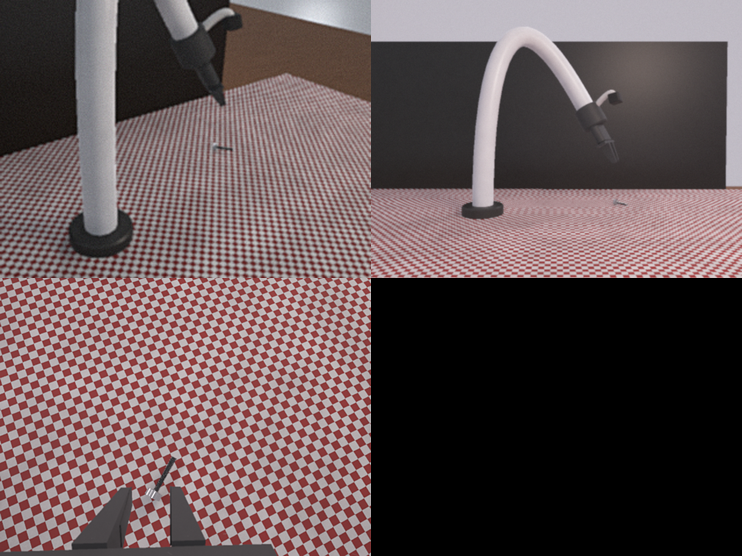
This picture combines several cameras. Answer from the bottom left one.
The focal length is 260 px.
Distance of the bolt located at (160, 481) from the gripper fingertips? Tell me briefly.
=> approx 9.7 centimetres
